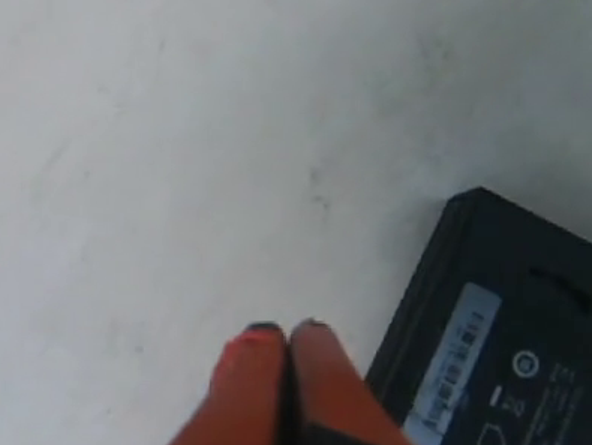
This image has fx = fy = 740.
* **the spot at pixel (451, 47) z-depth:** 0.197 meters
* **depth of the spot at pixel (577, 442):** 0.167 meters
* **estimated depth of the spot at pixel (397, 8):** 0.199 meters
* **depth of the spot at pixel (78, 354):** 0.183 meters
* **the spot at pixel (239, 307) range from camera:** 0.185 meters
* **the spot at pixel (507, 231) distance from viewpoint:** 0.171 meters
